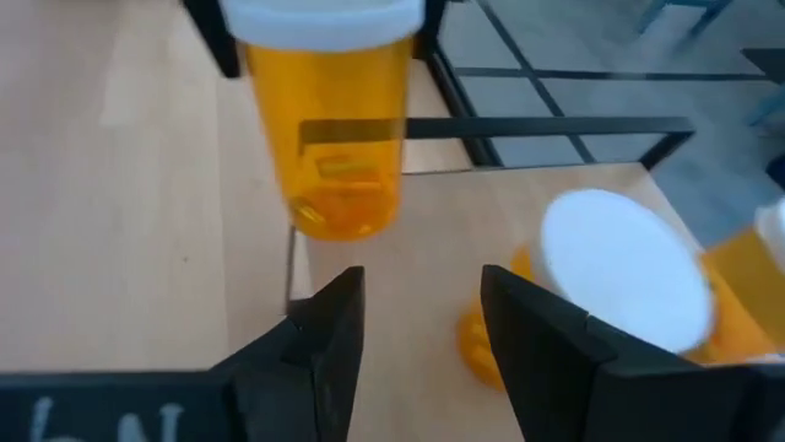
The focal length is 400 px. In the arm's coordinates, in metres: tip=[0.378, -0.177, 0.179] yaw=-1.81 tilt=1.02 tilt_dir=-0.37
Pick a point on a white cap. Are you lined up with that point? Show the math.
White cap: pixel (287, 25)
Going straight down, the gripper lands at: (397, 338)
Gap right in the picture ≈ -0.044 m
Gap up in the picture ≈ 0.033 m
Picture right, in the arm's axes = (cos(yaw), sin(yaw)) = (cos(-1.81), sin(-1.81)) = (-0.237, -0.972)
Picture up, in the arm's axes = (-sin(yaw), cos(yaw)) = (0.972, -0.237)
Move = gap right · picture right + gap up · picture up = -0.044 · (-0.237, -0.972) + 0.033 · (0.972, -0.237) = (0.043, 0.035) m
Goal = tip + move = (0.378, -0.177) + (0.043, 0.035) = (0.421, -0.142) m
Distance to move = √(0.043² + 0.035²) = 0.055 m
Lined up (within 0.02 m)? 0.055 ≥ 0.02, so no
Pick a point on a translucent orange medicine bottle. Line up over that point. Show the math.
Translucent orange medicine bottle: pixel (328, 47)
Going straight down, the gripper lands at: (397, 338)
Gap right in the picture ≈ -0.036 m
Gap up in the picture ≈ 0.032 m
Picture right, in the arm's axes = (cos(yaw), sin(yaw)) = (cos(-1.81), sin(-1.81)) = (-0.237, -0.972)
Picture up, in the arm's axes = (-sin(yaw), cos(yaw)) = (0.972, -0.237)
Move = gap right · picture right + gap up · picture up = -0.036 · (-0.237, -0.972) + 0.032 · (0.972, -0.237) = (0.040, 0.027) m
Goal = tip + move = (0.378, -0.177) + (0.040, 0.027) = (0.418, -0.150) m
Distance to move = √(0.040² + 0.027²) = 0.048 m
Lined up before moving (within 0.02 m)? 0.048 ≥ 0.02, so no
